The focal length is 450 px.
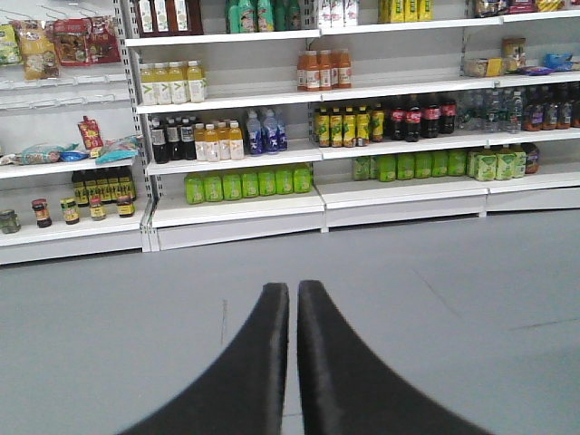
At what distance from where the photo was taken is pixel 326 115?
2.368m

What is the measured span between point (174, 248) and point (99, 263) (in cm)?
36.1

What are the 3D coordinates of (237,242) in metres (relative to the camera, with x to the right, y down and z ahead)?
(-0.269, 0.210, 2.356)

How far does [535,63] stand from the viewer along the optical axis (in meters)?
2.668

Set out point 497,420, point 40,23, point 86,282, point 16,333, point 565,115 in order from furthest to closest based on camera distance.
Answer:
point 565,115, point 40,23, point 86,282, point 16,333, point 497,420

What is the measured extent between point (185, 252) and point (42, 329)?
72.3 cm

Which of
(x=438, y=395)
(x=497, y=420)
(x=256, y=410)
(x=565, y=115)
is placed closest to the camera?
(x=256, y=410)

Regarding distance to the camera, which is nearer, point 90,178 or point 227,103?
point 227,103

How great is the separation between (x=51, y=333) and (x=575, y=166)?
2.897 metres

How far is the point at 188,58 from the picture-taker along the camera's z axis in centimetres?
235.4

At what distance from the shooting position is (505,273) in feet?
6.360

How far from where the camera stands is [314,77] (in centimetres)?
228.9

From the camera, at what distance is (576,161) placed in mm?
2797

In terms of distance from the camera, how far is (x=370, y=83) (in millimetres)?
2521

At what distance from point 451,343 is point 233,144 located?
1.342 m

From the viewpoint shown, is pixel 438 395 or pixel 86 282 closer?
pixel 438 395

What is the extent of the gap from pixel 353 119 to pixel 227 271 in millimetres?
1018

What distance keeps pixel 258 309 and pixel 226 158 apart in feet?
7.315

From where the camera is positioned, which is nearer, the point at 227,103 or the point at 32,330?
the point at 32,330

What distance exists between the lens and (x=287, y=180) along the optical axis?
8.080 feet

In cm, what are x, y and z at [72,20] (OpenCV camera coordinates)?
(-105.1, -88.8, 220.3)

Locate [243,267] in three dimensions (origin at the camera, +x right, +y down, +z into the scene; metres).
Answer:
(-0.215, 0.306, 2.101)

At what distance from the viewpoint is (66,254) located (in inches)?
87.81
